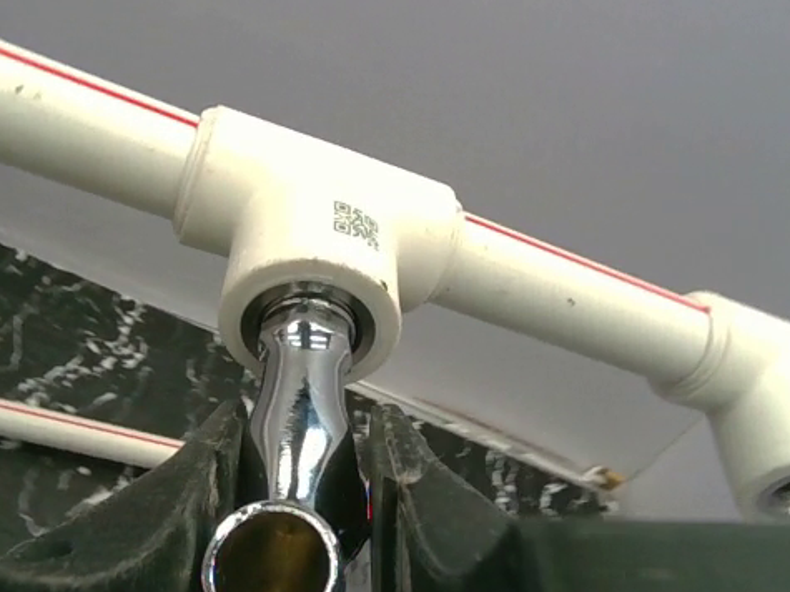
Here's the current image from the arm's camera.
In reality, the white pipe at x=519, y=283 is 2.3 cm wide.
